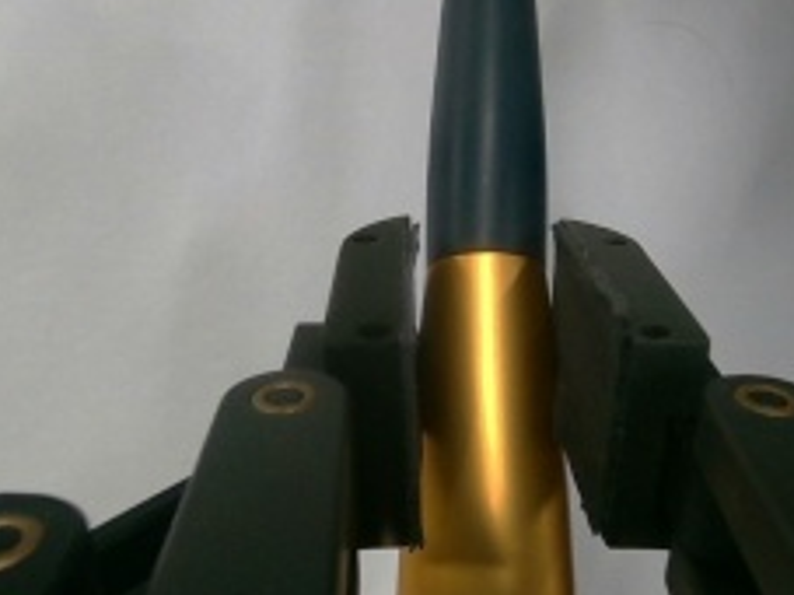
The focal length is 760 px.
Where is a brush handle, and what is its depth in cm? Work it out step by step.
Location: (487, 183)
Edges: (435, 99), (540, 99)
Size in the image = 540 − 435 = 105 px
True size ≈ 1.4 cm
Depth = focal length × true size ÷ size in the image = 760 × 1.4 ÷ 105 = 10.1 cm
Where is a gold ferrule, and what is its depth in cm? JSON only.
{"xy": [487, 575], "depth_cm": 8.4}
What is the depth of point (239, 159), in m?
0.18
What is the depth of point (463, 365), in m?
0.09
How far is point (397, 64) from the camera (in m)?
0.19
